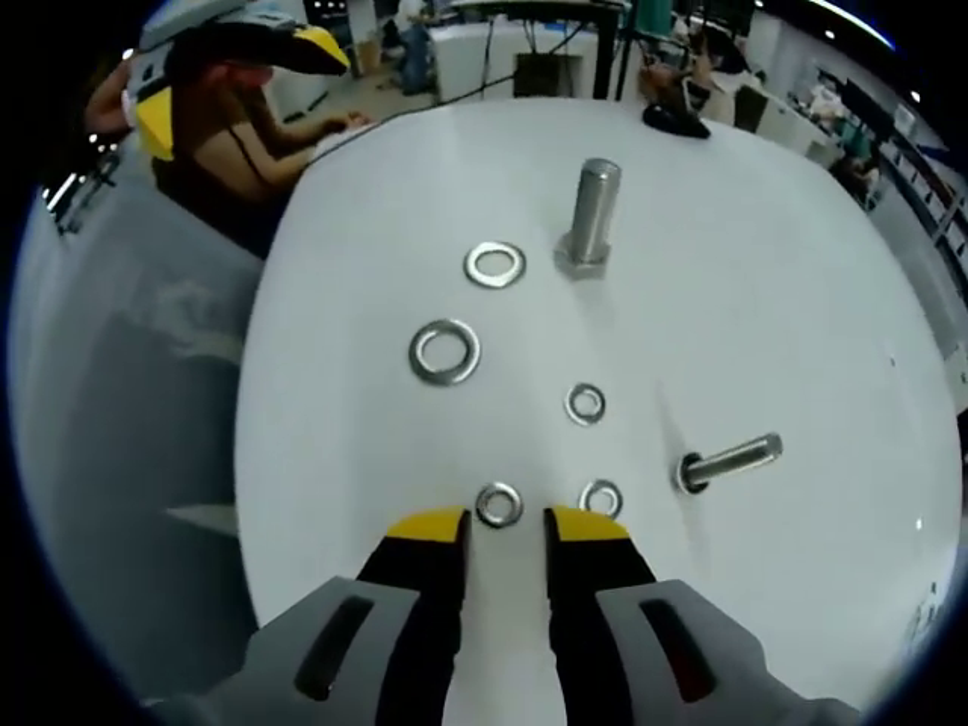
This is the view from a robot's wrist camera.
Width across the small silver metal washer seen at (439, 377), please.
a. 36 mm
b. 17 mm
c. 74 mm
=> a.
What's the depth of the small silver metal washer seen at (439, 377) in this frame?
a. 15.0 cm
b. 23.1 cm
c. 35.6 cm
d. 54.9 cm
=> a.
